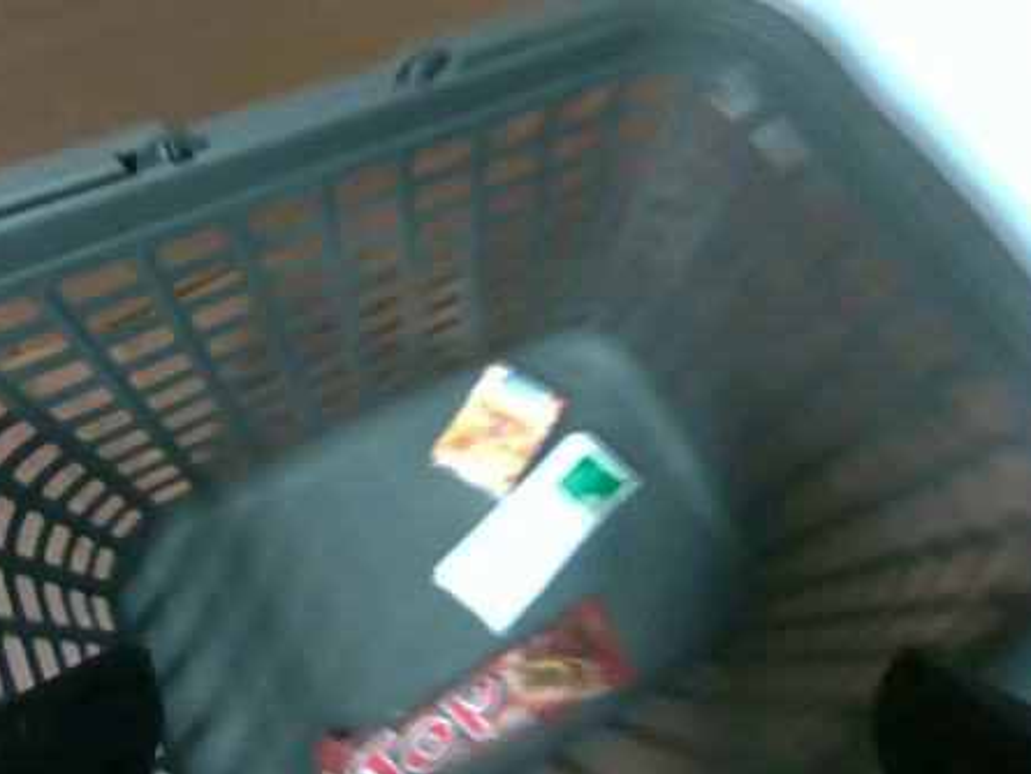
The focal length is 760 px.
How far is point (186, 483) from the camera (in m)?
0.432
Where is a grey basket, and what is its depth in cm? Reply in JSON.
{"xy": [925, 420], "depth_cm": 33.0}
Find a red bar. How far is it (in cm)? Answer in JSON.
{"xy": [473, 710], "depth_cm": 41.0}
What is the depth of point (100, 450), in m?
0.366
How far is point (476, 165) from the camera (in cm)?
33.7
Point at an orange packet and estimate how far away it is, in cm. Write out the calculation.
Location: (494, 429)
Opposite edges: (466, 480), (529, 380)
Size in the image = √((529 - 466)² + (480 - 380)²) = 118 px
Real size ≈ 7.6 cm
Depth = focal length × real size / size in the image = 760 × 7.6 / 118 = 48.9 cm
